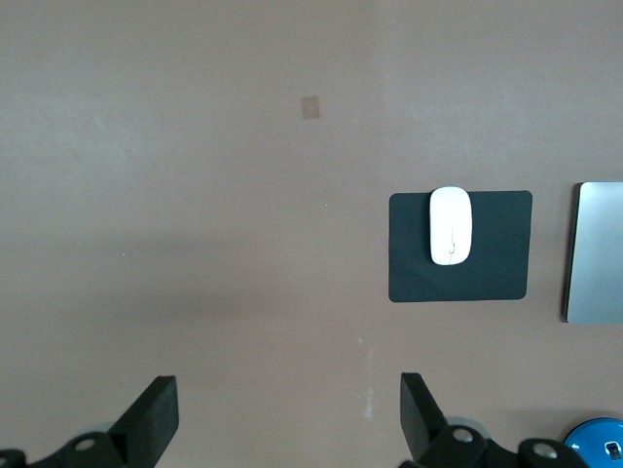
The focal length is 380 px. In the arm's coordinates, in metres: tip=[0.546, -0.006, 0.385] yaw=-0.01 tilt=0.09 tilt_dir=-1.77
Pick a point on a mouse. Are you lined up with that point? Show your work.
Mouse: pixel (451, 205)
Spot straight below the gripper: (311, 234)
Gap right in the picture ≈ 0.196 m
Gap up in the picture ≈ 0.041 m
Picture right, in the arm's axes = (cos(yaw), sin(yaw)) = (cos(-0.01), sin(-0.01)) = (1.000, -0.010)
Picture up, in the arm's axes = (-sin(yaw), cos(yaw)) = (0.010, 1.000)
Move = gap right × picture right + gap up × picture up = 0.196 × (1.000, -0.010) + 0.041 × (0.010, 1.000) = (0.196, 0.039) m
Target = tip + move = (0.546, -0.006) + (0.196, 0.039) = (0.742, 0.033) m
Distance to move = √(0.196² + 0.039²) = 0.200 m
Lined up (within 0.02 m)? 0.200 ≥ 0.02, so no
